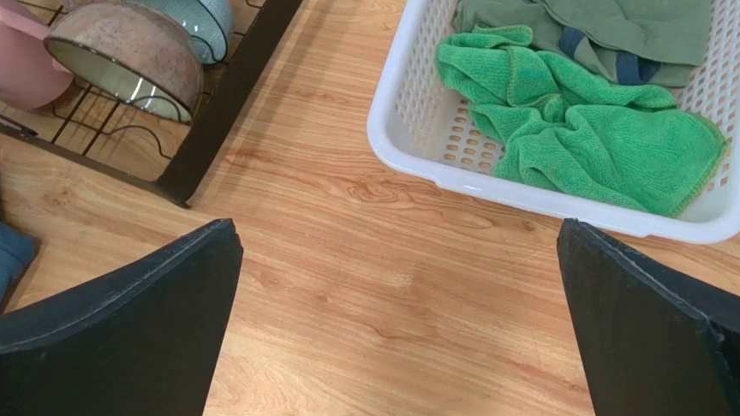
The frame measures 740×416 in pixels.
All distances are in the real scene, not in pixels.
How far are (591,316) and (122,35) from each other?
16.39 inches

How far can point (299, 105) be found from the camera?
0.533 metres

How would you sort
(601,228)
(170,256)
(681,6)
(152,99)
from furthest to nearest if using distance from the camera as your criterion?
(152,99) → (681,6) → (601,228) → (170,256)

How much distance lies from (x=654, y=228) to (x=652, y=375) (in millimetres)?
282

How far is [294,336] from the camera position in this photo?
46.3 centimetres

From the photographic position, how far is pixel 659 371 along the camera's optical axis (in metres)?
0.090

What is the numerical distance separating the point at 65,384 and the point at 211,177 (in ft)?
1.509

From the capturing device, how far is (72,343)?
7.8 cm

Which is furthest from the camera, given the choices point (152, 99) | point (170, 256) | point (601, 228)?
point (152, 99)

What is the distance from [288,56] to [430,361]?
12.77 inches

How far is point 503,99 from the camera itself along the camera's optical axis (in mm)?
456

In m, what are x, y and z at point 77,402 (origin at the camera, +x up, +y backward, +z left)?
(-0.027, -0.080, 0.040)

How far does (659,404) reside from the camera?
0.299ft

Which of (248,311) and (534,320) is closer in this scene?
(534,320)

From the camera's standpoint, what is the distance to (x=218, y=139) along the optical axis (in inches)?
19.64

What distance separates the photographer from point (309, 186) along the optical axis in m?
0.504

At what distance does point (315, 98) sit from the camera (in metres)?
0.534

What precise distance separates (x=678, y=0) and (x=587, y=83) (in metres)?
0.107

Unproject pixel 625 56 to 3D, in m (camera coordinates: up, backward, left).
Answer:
(0.123, -0.432, -0.209)

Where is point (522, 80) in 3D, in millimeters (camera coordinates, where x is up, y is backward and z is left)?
(105, -440, -125)

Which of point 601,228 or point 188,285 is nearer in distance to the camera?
point 188,285

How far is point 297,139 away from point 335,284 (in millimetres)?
144

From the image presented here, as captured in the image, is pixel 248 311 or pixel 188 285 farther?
pixel 248 311
